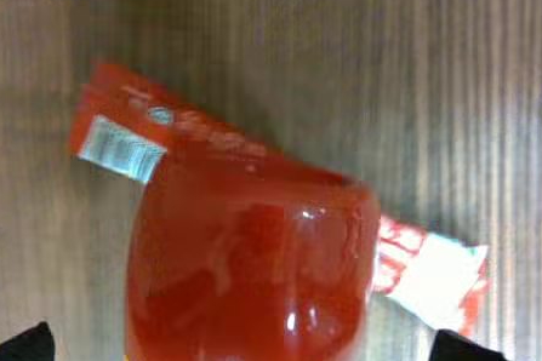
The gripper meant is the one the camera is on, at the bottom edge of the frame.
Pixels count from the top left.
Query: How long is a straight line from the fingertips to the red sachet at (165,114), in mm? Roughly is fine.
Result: Around 74 mm, I'd say.
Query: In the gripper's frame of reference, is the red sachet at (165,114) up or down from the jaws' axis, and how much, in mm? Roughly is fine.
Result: It's 45 mm up.
